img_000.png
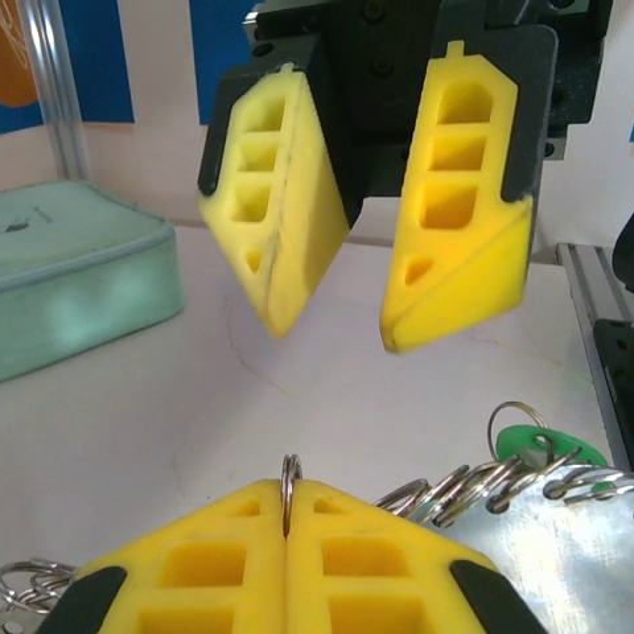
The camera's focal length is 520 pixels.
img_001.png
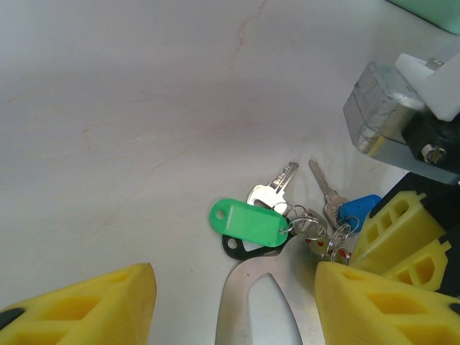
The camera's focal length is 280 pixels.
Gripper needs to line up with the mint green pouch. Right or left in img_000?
left

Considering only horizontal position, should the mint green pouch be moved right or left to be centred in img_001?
left

